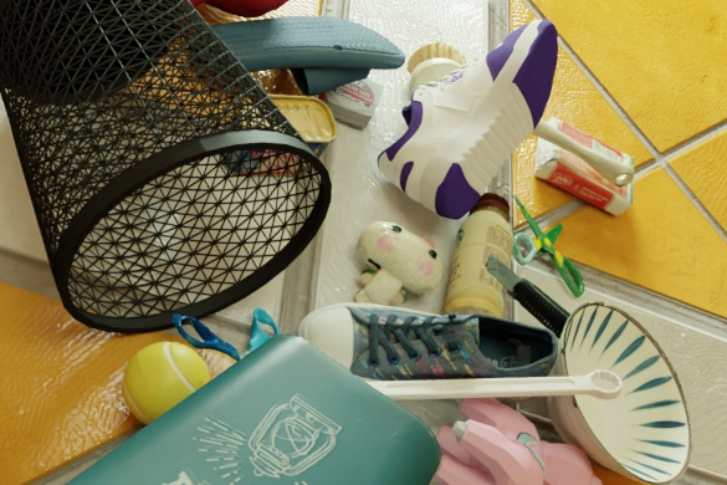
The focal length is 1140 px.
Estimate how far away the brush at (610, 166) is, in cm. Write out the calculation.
Opposite edges: (410, 55), (633, 164)
True size across the line of sight ≈ 26.5 cm
Apparent size = √((633 − 410)² + (164 − 55)²) = 248 px
Distance from the camera = focal length × true size ÷ apparent size = 1140 × 26.5 ÷ 248 = 121.8 cm
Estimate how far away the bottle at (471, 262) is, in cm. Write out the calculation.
Opposite edges: (486, 192), (476, 314)
True size across the line of sight ≈ 11.7 cm
Apparent size = √((486 − 476)² + (314 − 192)²) = 122 px
Distance from the camera = focal length × true size ÷ apparent size = 1140 × 11.7 ÷ 122 = 109.3 cm
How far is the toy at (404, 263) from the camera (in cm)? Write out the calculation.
Opposite edges: (359, 276), (442, 276)
True size across the line of sight ≈ 7.7 cm
Apparent size = 442 − 359 = 83 px
Distance from the camera = focal length × true size ÷ apparent size = 1140 × 7.7 ÷ 83 = 105.8 cm
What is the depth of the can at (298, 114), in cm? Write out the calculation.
Opposite edges: (223, 160), (331, 111)
True size across the line of sight ≈ 11.0 cm
Apparent size = √((331 − 223)² + (160 − 111)²) = 119 px
Distance from the camera = focal length × true size ÷ apparent size = 1140 × 11.0 ÷ 119 = 105.4 cm
